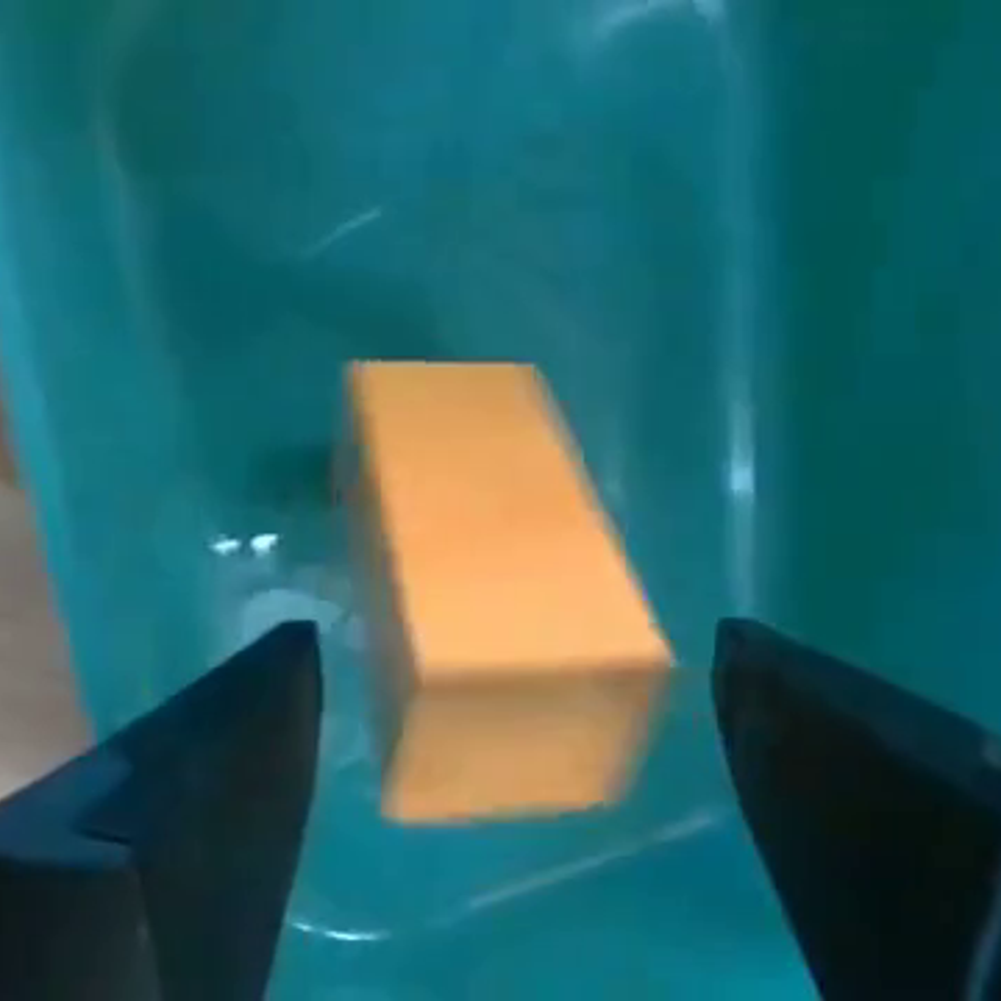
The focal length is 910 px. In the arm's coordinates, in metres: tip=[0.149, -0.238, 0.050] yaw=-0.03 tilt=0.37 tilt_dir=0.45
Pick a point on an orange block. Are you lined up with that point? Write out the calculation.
Orange block: pixel (493, 568)
Going straight down, the gripper lands at: (531, 657)
Error right in the image ≈ -0.007 m
Error up in the image ≈ 0.013 m
Image right, in the arm's axes = (cos(yaw), sin(yaw)) = (cos(-0.03), sin(-0.03)) = (1.000, -0.030)
Image up, in the arm's axes = (-sin(yaw), cos(yaw)) = (0.030, 1.000)
Move = error right × image right + error up × image up = -0.007 × (1.000, -0.030) + 0.013 × (0.030, 1.000) = (-0.007, 0.013) m
New position = tip + move = (0.149, -0.238) + (-0.007, 0.013) = (0.142, -0.225) m
Distance to move = √((-0.007)² + 0.013²) = 0.015 m
Lined up (within 0.02 m)? 0.015 < 0.02, so yes
